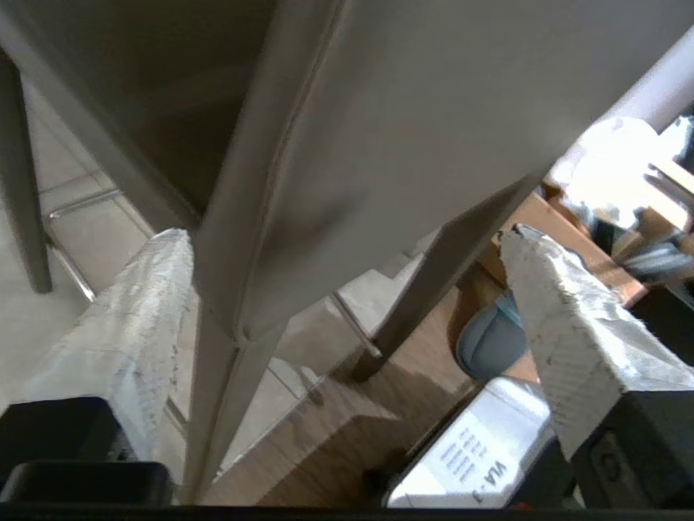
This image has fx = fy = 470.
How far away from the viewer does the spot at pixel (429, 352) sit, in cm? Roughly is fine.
Depth: 97 centimetres.
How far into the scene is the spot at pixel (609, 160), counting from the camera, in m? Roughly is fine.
Close to 0.92 metres.
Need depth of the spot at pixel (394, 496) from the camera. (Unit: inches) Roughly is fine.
The camera is 21 inches from the spot at pixel (394, 496).
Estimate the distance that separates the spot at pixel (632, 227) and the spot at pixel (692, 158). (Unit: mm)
Estimated: 434 millimetres.
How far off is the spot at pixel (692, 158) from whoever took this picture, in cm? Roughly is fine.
Close to 127 centimetres.
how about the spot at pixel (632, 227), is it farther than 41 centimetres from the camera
yes
